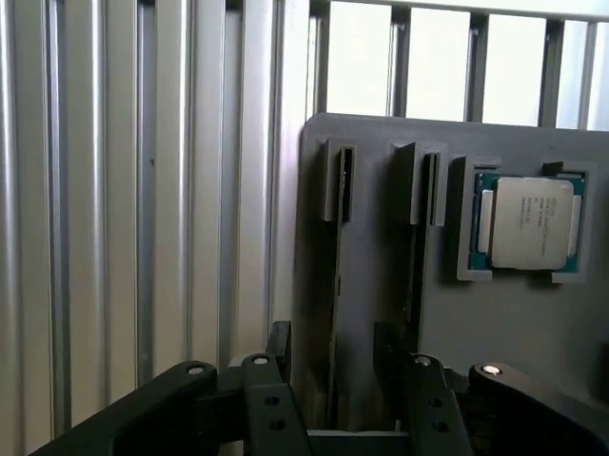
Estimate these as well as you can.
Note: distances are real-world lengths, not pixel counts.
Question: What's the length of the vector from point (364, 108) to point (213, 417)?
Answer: Approximately 15.0 centimetres.

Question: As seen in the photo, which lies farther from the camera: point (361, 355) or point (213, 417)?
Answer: Point (361, 355).

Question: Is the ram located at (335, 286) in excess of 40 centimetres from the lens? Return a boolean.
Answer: False

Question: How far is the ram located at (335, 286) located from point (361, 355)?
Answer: Approximately 4.3 centimetres.

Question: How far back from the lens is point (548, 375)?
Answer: Approximately 19.3 centimetres.

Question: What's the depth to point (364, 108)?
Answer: Approximately 18.4 centimetres.

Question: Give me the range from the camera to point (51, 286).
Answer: Approximately 18.0 centimetres.

